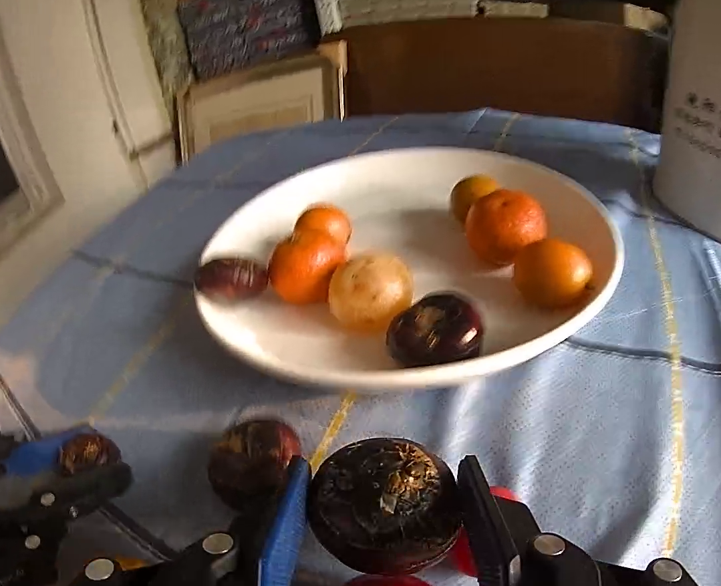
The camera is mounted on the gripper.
how about the point at (347, 61), is it farther than 200 centimetres from the camera
nope
Distance of the point at (448, 271) from camera < 60 centimetres?
yep
What's the camera depth reading for the point at (682, 494) in centimetres? Use a full sentence.
Seen from the camera, the point at (682, 494) lies at a depth of 11.6 centimetres.
I want to know how far the point at (244, 467) is from the camera. Answer in centimetres. Use a full sentence.
Looking through the camera, the point at (244, 467) is about 14.8 centimetres away.
Say whether the point at (451, 446) is located less than 26 centimetres from the camera that shot this.
yep
Tell me the distance from the camera to the point at (371, 557). Answer in centimetres. Use a full sentence.
The point at (371, 557) has a depth from the camera of 8.7 centimetres.
